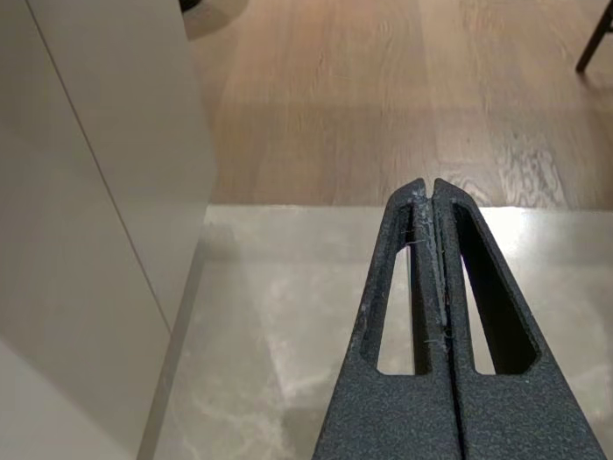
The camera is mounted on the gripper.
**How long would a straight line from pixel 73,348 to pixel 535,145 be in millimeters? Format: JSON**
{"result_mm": 1101}

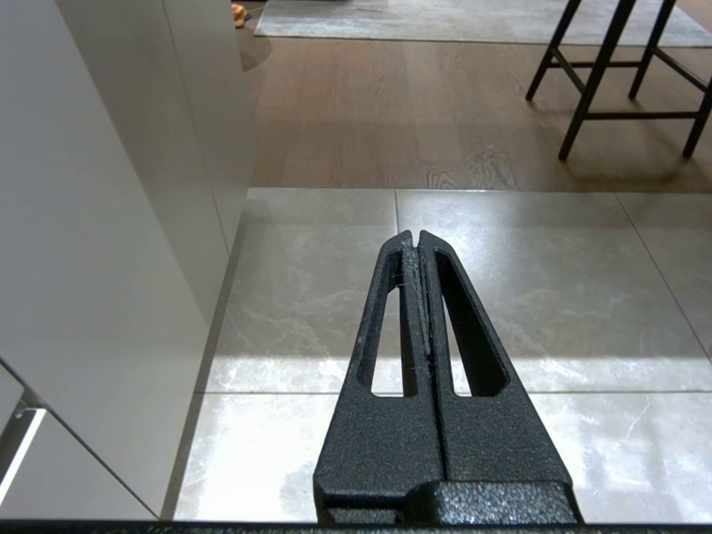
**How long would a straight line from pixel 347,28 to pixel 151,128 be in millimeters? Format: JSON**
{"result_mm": 1847}

